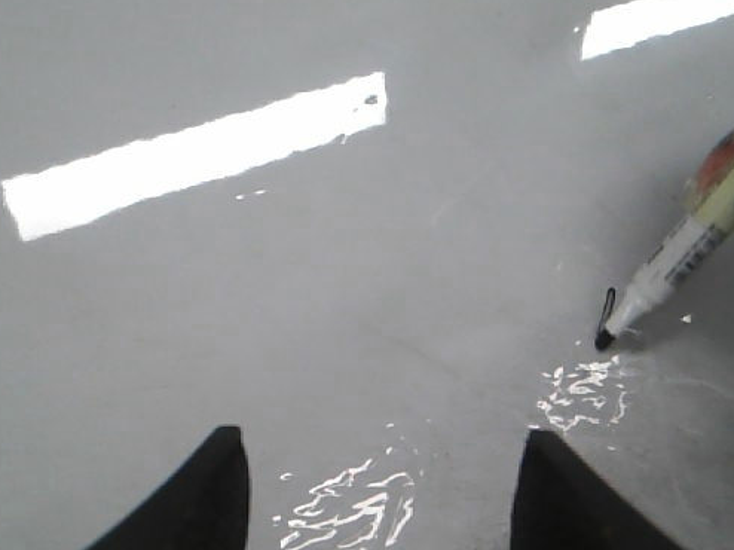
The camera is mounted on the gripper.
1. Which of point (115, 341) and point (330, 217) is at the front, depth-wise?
point (115, 341)
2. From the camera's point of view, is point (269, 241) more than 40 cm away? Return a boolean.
false
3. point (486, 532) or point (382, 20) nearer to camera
point (486, 532)
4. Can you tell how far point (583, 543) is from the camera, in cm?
about 8.4 cm
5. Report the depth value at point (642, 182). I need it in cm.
about 30.6 cm
